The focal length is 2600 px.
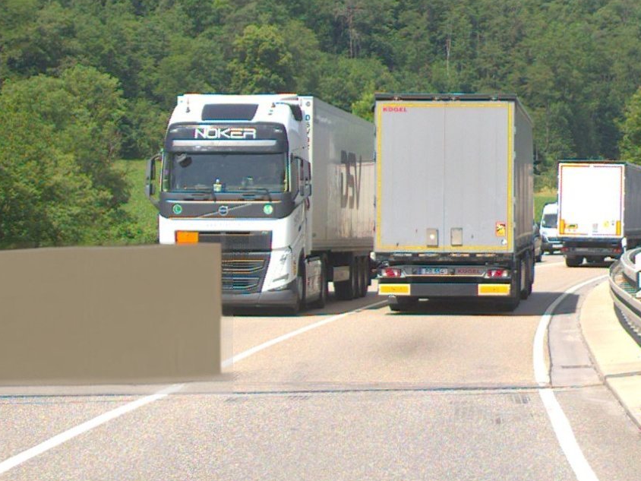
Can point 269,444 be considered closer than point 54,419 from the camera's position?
Yes

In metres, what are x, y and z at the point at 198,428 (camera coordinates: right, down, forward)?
(-0.92, 1.41, 19.69)

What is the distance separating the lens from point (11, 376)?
26514 mm

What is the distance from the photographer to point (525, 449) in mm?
18277

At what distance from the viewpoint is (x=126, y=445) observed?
18051mm

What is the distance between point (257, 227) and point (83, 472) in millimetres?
30940

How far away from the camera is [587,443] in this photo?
1867cm

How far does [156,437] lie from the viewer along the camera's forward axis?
745 inches

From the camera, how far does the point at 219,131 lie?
49761 millimetres

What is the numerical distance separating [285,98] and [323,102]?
1.03m

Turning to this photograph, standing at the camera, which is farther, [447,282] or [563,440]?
[447,282]

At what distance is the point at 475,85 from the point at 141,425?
87.7ft

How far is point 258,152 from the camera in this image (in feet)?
159

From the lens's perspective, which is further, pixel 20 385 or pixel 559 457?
pixel 20 385

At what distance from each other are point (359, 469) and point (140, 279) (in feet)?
115

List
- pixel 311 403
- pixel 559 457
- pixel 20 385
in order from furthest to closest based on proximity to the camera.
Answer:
1. pixel 20 385
2. pixel 311 403
3. pixel 559 457

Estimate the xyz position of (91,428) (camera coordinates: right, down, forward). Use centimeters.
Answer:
(-171, 140, 1959)

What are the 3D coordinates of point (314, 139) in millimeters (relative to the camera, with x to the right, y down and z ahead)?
(-97, -1808, 47104)

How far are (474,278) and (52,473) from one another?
32684mm

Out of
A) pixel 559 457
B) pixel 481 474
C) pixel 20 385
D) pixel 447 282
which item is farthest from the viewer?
pixel 447 282

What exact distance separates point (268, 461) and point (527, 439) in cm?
287

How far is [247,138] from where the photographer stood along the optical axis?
46775mm

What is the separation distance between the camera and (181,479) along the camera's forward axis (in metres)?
15.6
